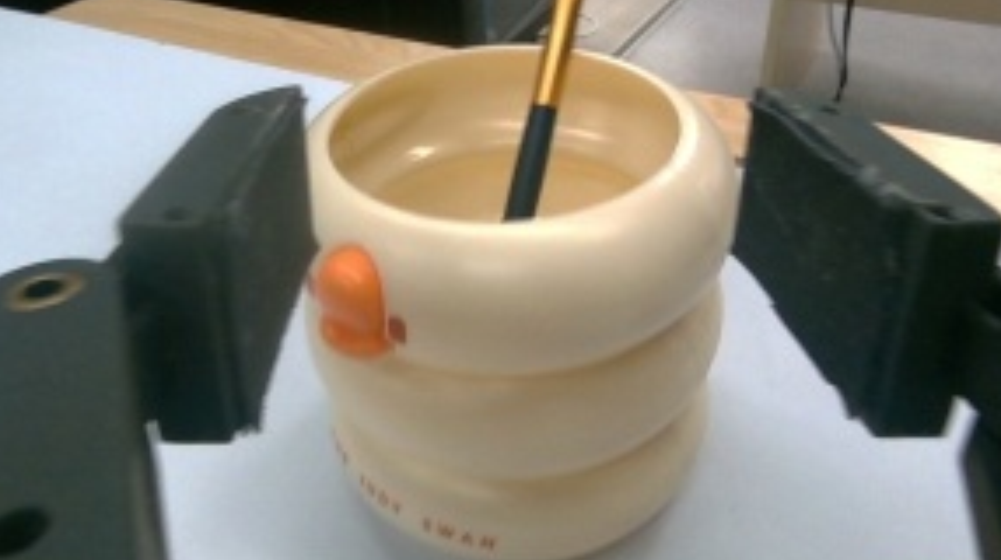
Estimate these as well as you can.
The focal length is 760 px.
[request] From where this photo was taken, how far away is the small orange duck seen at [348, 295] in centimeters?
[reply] 13.8
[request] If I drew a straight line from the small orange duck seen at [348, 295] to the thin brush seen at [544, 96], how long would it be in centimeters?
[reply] 7.6
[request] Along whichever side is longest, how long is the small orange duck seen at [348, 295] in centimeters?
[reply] 2.0
